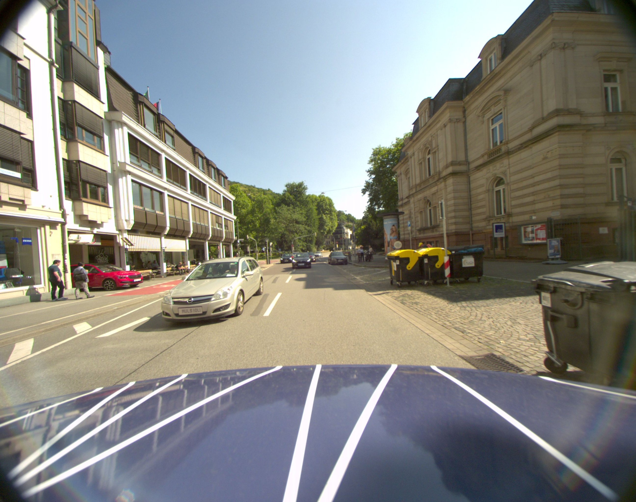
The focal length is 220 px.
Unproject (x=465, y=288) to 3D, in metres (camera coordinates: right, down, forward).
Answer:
(5.30, 1.25, 8.12)

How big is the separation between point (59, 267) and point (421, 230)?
24.7m

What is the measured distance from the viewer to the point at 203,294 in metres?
5.15

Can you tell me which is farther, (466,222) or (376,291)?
(466,222)

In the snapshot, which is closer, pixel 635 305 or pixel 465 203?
pixel 635 305

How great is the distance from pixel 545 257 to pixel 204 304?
52.4 ft

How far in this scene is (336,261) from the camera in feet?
75.0

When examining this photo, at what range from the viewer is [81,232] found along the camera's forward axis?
12.5m

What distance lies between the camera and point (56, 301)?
32.1 feet

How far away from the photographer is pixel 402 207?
2938cm

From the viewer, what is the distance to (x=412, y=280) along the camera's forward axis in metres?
8.44

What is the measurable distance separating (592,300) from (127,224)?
2040 cm

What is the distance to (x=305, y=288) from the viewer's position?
10.2m

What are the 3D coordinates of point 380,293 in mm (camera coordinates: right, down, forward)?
(2341, 1517, 8518)

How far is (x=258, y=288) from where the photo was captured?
7.84m

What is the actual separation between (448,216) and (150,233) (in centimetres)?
2419

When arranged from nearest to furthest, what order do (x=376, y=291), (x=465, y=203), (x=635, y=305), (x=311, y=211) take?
(x=635, y=305)
(x=376, y=291)
(x=465, y=203)
(x=311, y=211)

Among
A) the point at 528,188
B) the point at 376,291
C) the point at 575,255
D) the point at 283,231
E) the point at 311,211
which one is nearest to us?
the point at 376,291

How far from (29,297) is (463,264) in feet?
58.3

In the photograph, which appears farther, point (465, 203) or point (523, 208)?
point (465, 203)

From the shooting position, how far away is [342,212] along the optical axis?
63.3m

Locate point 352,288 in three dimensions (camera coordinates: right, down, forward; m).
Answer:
(1.50, 1.53, 9.90)

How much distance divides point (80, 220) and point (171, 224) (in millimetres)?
7457
